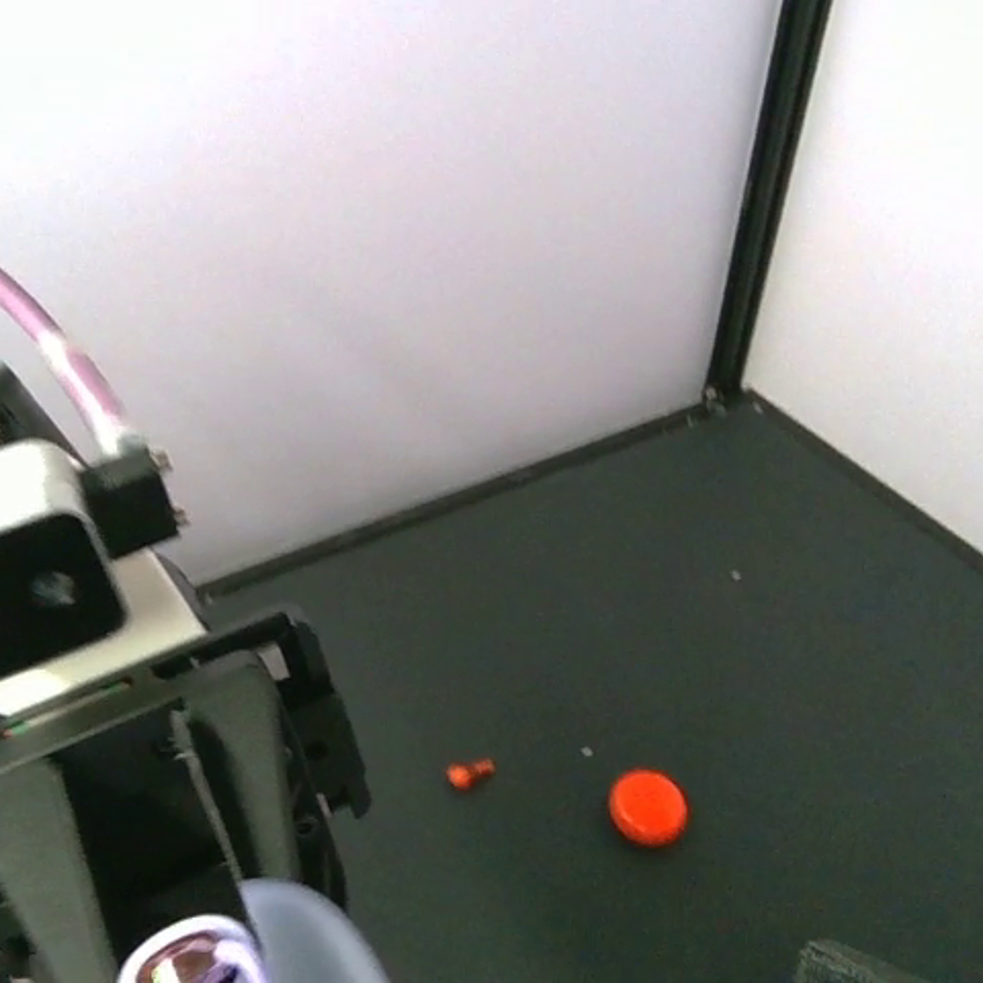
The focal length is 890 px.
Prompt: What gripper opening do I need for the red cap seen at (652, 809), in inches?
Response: I'd estimate 2.0 inches.

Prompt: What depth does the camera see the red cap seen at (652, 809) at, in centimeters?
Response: 59.1 centimeters.

